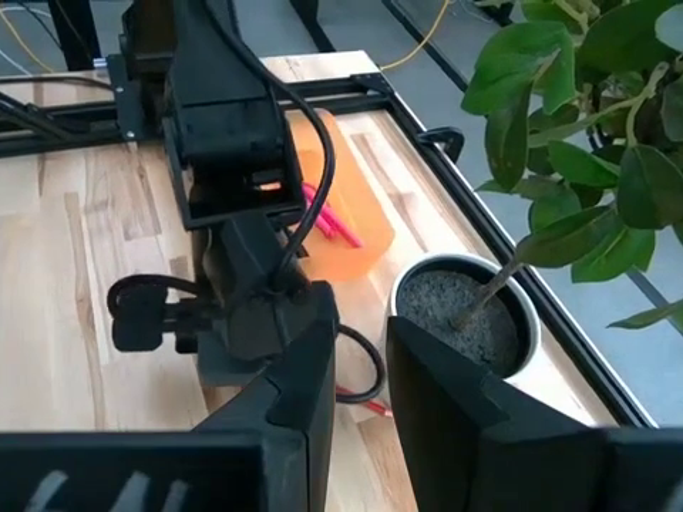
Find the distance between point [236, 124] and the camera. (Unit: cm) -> 29.5 centimetres
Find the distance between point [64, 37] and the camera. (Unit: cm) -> 89.7 centimetres
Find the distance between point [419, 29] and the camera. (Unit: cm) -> 282.2 centimetres
